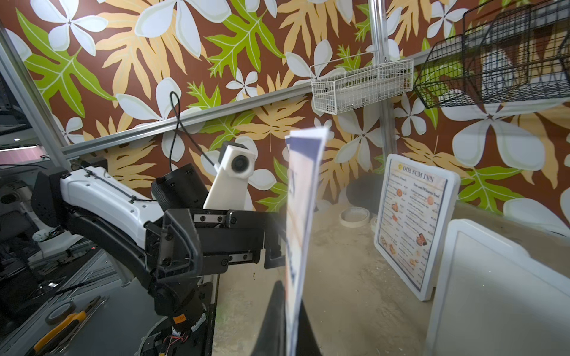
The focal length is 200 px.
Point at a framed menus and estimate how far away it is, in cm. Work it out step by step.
Position in the image: (420, 188)
Endpoints: (397, 273), (425, 164)
Apparent size = sqrt((425 - 397)**2 + (273 - 164)**2) = 113 px
Actual size ~ 21.6 cm
Distance from the camera = focal length * actual size / apparent size = 200 * 21.6 / 113 = 38.2 cm
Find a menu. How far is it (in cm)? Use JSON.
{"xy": [410, 208], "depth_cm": 38.0}
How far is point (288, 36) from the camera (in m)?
0.63
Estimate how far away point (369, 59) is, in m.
0.72
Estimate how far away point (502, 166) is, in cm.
48.5
